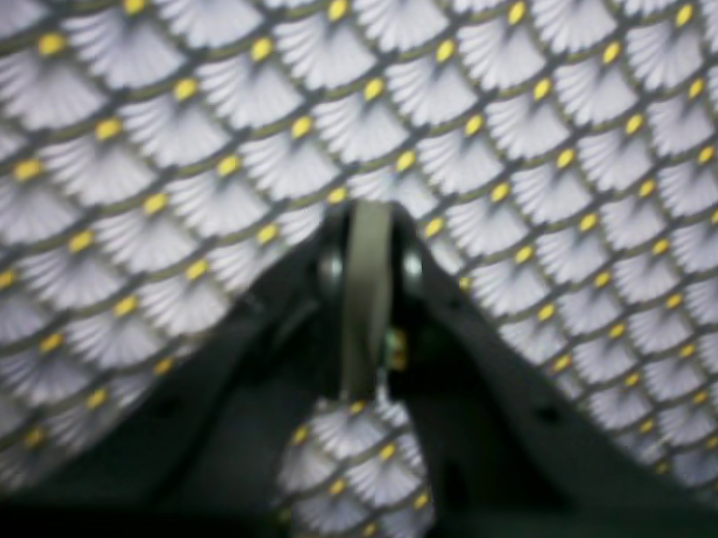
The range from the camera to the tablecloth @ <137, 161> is 158 millimeters.
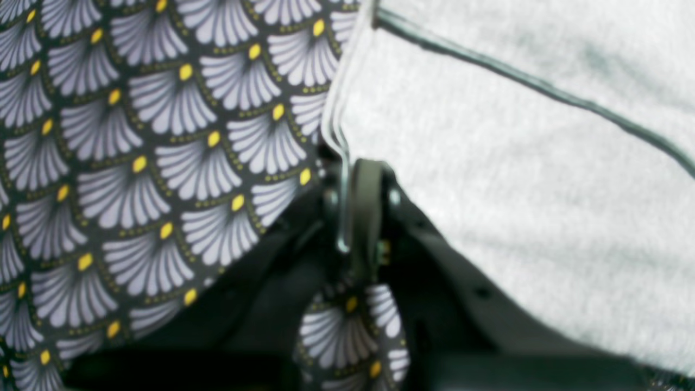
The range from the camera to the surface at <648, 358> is 117 millimeters.
